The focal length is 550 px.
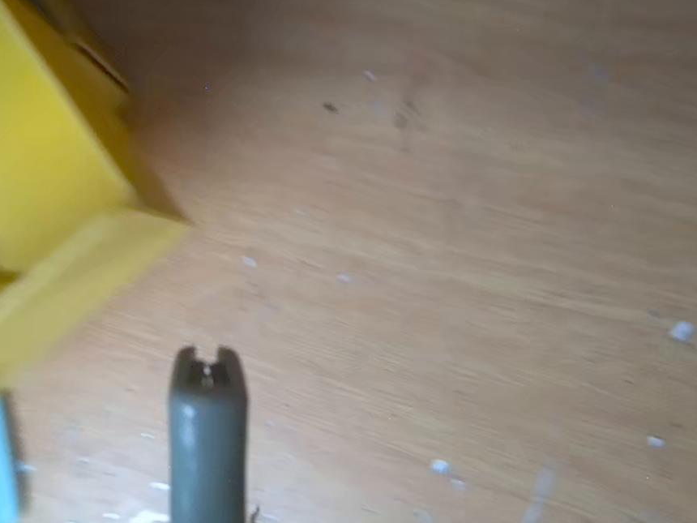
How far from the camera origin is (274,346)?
0.268 meters

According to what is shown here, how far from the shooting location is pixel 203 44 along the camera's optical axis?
0.267 metres

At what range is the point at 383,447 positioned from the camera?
10.64 inches

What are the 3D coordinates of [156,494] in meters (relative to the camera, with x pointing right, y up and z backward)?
(-0.098, -0.113, -0.264)

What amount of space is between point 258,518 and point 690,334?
7.90 inches

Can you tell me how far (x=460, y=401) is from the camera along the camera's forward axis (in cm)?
27.2

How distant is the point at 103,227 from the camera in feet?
0.418

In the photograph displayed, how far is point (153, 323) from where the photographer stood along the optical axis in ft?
0.867

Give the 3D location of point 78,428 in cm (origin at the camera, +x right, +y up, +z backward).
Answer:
(-14.2, -8.4, -26.2)

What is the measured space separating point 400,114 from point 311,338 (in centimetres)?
10.6

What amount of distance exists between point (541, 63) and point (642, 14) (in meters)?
0.041

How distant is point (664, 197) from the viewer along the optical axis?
27.8 cm

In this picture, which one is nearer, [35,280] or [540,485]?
[35,280]

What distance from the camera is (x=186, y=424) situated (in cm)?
6.7

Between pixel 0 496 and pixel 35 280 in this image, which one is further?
pixel 0 496

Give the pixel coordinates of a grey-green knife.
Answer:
(207, 465)

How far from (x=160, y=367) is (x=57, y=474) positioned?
0.270ft
